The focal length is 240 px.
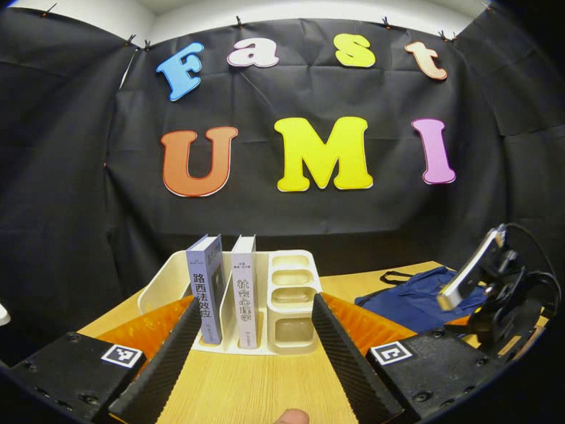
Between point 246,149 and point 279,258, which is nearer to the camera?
point 279,258

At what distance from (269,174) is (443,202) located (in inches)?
27.06

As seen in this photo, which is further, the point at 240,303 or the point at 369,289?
the point at 369,289

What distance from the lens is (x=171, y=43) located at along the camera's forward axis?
76.1 cm

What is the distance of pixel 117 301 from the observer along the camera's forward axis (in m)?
0.723

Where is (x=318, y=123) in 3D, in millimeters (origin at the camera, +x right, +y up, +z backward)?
(136, 355, -755)

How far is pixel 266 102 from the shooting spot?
29.88 inches

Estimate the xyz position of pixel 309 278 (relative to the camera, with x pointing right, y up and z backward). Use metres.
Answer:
(0.055, -0.148, -0.429)

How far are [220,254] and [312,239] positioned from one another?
38.9 centimetres

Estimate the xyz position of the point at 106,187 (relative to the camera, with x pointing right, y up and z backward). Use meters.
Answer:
(-0.726, 0.105, -0.737)

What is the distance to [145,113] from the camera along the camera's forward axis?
757 millimetres

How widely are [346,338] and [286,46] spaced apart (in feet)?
3.621

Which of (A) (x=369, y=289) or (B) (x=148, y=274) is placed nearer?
(A) (x=369, y=289)

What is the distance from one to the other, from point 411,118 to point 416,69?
0.967 ft

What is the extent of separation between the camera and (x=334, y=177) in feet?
2.528

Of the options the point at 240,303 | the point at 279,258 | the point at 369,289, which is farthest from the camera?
the point at 369,289

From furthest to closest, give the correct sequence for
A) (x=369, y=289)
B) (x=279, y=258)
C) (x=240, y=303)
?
(x=369, y=289) → (x=279, y=258) → (x=240, y=303)

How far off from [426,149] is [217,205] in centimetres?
81.8

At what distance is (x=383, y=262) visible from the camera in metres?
0.805

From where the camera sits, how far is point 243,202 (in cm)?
77.5

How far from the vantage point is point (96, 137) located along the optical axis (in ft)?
2.203

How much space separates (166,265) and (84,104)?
869mm

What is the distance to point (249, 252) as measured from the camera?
33.1 cm
